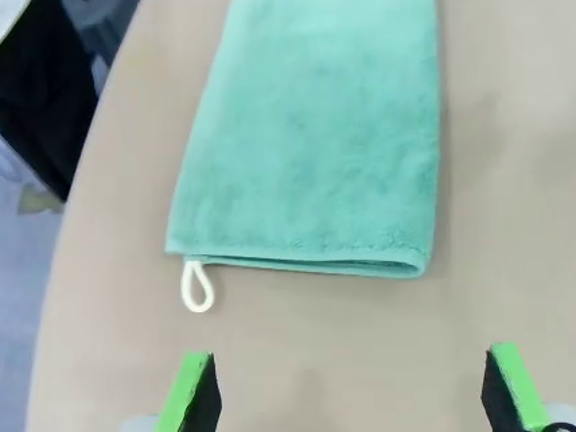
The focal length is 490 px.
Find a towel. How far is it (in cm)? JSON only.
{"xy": [308, 174], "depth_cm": 33.0}
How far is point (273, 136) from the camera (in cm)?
34.4
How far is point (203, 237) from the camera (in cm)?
31.3
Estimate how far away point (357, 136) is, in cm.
34.0
